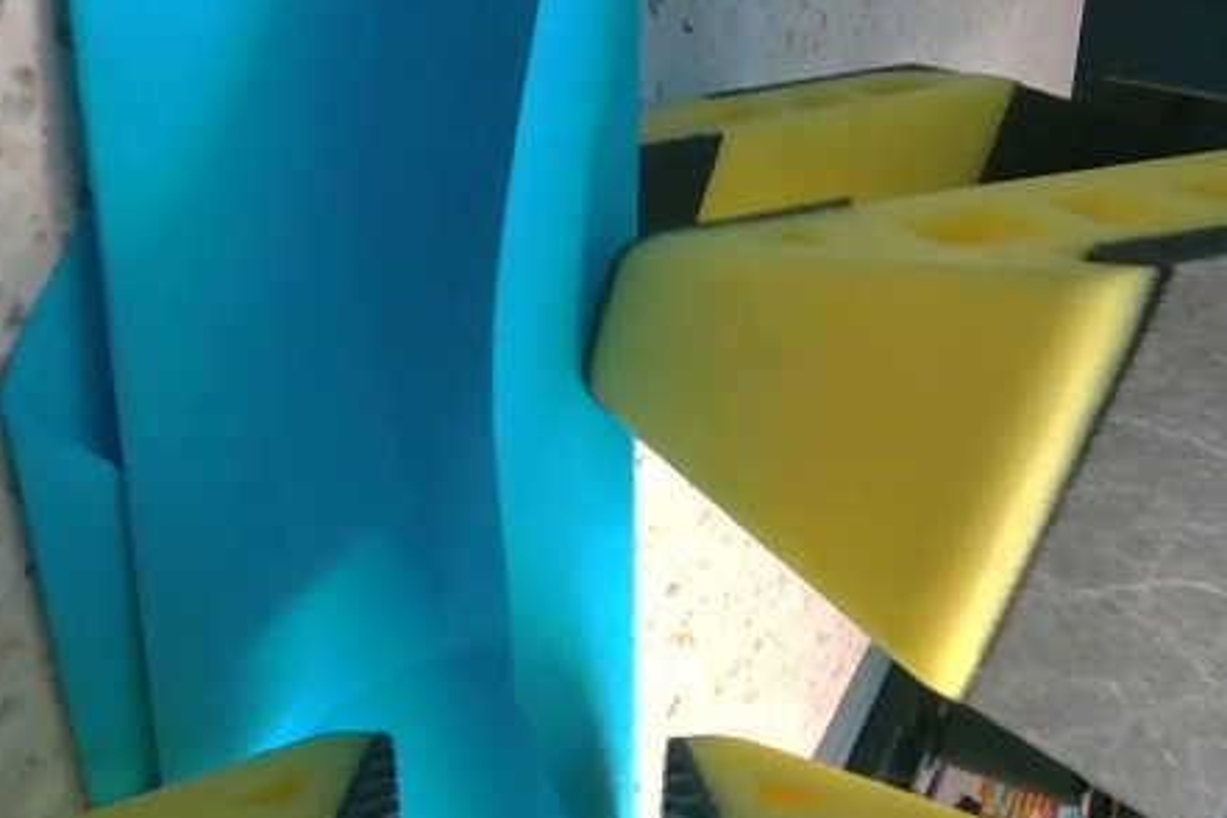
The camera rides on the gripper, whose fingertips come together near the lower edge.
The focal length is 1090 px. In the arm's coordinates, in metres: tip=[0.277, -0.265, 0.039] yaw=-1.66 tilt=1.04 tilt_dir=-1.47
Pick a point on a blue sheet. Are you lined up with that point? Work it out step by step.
Blue sheet: at (332, 504)
Spot straight below the gripper: (311, 702)
Error right in the image ≈ 0.004 m
Error up in the image ≈ 0.020 m
Image right, in the arm's axes = (cos(yaw), sin(yaw)) = (cos(-1.66), sin(-1.66)) = (-0.089, -0.996)
Image up, in the arm's axes = (-sin(yaw), cos(yaw)) = (0.996, -0.089)
Move = error right * image right + error up * image up = 0.004 * (-0.089, -0.996) + 0.020 * (0.996, -0.089) = (0.020, -0.006) m
Target = tip + move = (0.277, -0.265) + (0.020, -0.006) = (0.297, -0.271) m
Length of the move = sqrt(0.020^2 + (-0.006)^2) = 0.021 m
Lined up (within 0.02 m)? 0.021 >= 0.02, so no
